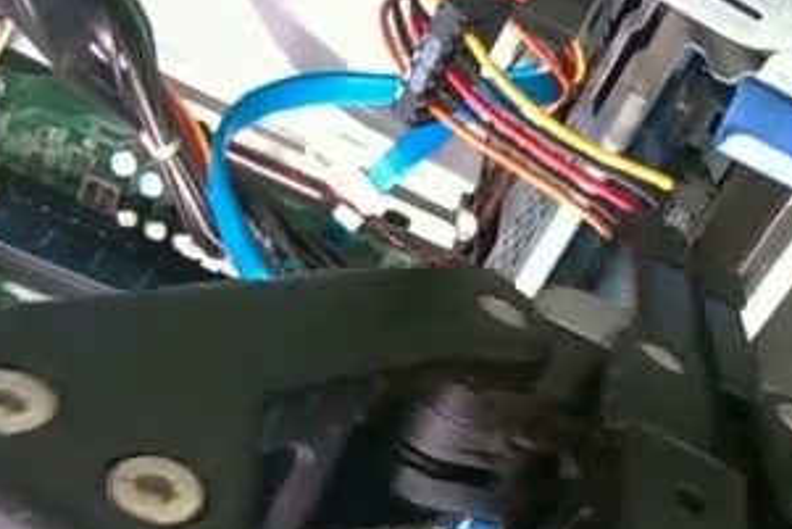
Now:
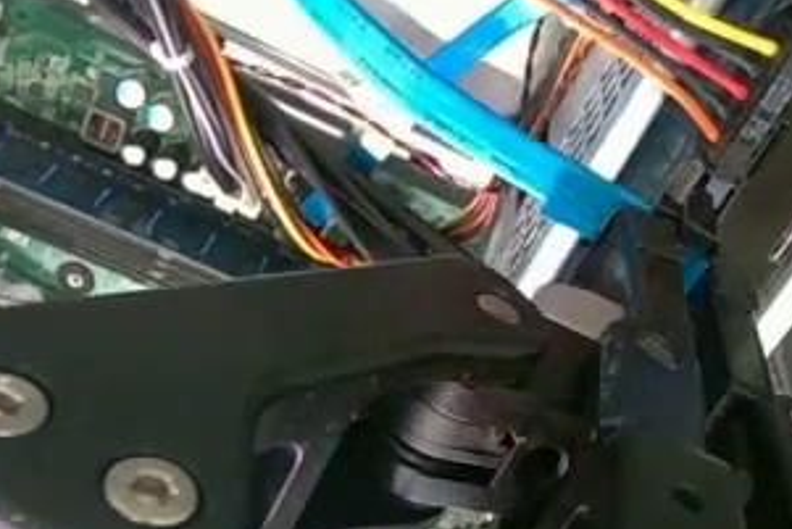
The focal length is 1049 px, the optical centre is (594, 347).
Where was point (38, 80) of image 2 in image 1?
[38, 149]
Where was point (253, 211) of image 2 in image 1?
[236, 271]
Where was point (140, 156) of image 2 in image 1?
[133, 219]
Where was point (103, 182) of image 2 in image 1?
[99, 243]
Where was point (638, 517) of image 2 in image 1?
on the gripper
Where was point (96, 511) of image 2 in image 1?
on the gripper
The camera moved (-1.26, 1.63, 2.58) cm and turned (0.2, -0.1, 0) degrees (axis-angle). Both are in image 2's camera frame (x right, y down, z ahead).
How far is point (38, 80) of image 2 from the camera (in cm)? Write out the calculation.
Same point in image 1: (38, 149)
Lens distortion: small
Corrected for the turn = (38, 149) rotated by (-0.2, 0.1, 0) degrees = (41, 153)
Disparity in y = 153 - 80 = 73 px
Pixels from centre = 153 - 347 = -194 px
Depth = (focal length × move down - pixels from centre × move ahead) / disparity = (1049 × 1.63 - (-194) × 2.58) / 73 = (1709.87 - (-500.52)) / 73 = 2210.39 / 73 = 30.3 cm
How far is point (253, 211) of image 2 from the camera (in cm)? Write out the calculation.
Same point in image 1: (236, 271)
Lens distortion: small
Corrected for the turn = (236, 271) rotated by (-0.2, 0.1, 0) degrees = (238, 275)
Disparity in y = 275 - 211 = 64 px
Pixels from centre = 275 - 347 = -72 px
Depth = (focal length × move down - pixels from centre × move ahead) / disparity = (1049 × 1.63 - (-72) × 2.58) / 64 = (1709.87 - (-185.76)) / 64 = 1895.63 / 64 = 29.6 cm
